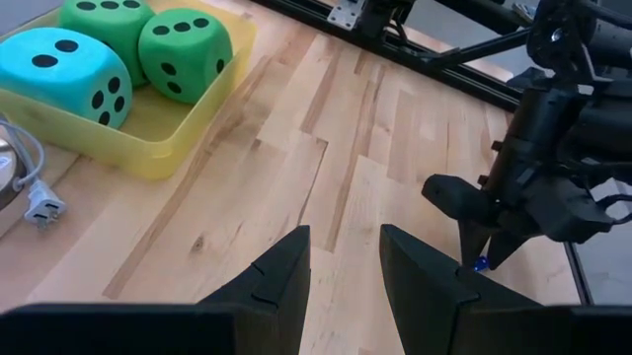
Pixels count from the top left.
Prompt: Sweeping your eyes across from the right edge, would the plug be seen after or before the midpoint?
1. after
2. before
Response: 1.

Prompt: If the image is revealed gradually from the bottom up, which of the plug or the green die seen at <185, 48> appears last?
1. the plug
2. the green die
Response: 2.

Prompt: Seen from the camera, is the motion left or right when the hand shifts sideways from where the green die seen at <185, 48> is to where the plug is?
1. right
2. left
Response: 2.

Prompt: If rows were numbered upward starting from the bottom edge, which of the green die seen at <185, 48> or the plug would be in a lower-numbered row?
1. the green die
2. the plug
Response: 2.

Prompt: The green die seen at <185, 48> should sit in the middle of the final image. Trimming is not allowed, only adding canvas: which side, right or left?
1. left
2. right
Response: 1.

